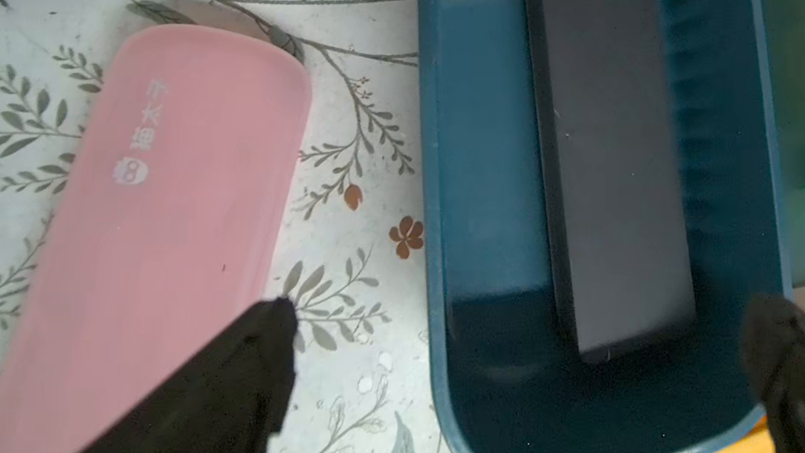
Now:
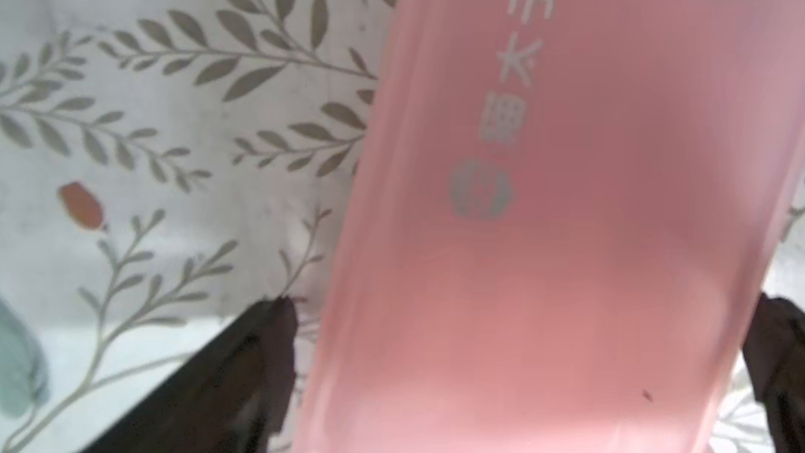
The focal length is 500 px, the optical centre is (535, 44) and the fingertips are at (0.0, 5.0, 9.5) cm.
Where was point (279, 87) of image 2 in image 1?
[34, 148]
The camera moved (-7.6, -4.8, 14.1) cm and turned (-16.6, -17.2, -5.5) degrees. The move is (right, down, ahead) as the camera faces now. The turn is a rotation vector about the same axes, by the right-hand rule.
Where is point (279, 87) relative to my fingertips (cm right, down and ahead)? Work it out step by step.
Match in image 1: (34, 148)
Lens distortion: small, but non-square pixels can throw off triangulation
Depth by eye ≈ 9.2 cm
Right of the camera = (x - centre x) * depth / focal length = (279 - 535) * 9.2 / 500 = -4.7 cm
Down from the camera = (y - centre y) * depth / focal length = (87 - 44) * 9.2 / 500 = 0.8 cm
From the fingertips = (right, down, depth) - fingertips = (-4.7, 0.8, 9.2) - (0.0, 5.0, 9.5) = (-4.7, -4.2, -0.3) cm
Between the fingers? no
